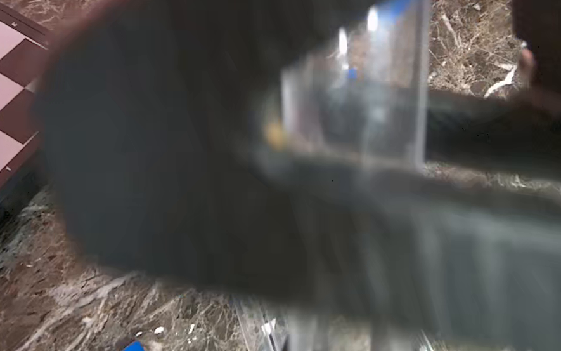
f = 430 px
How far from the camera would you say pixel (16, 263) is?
That's 32.2 cm.

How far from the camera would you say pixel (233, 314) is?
That's 31.3 cm.

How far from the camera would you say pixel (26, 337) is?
That's 30.7 cm.

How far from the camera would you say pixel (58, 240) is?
That's 32.8 cm.

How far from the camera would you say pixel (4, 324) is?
That's 30.9 cm.

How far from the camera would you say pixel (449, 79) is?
That's 39.0 cm.

